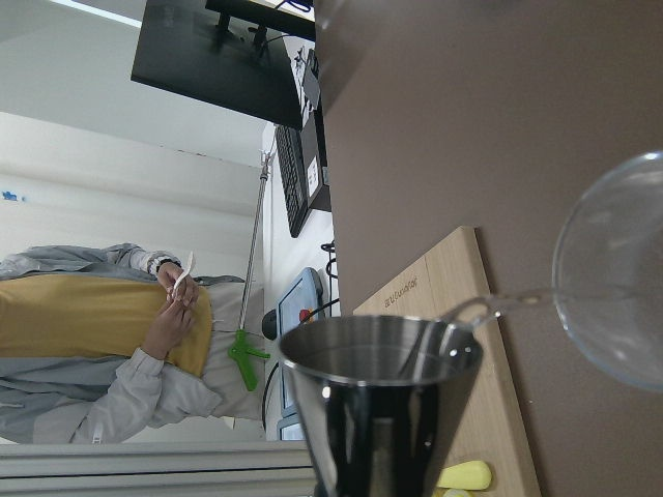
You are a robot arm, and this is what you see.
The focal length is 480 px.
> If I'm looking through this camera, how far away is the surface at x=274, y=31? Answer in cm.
about 114.4 cm
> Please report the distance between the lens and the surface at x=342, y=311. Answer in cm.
about 72.9 cm
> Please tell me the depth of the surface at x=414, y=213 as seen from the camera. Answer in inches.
about 23.1 in
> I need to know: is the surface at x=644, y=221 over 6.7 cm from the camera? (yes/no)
yes
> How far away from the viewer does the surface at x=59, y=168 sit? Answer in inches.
about 88.7 in
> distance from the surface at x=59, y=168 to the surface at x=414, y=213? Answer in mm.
about 2188 mm
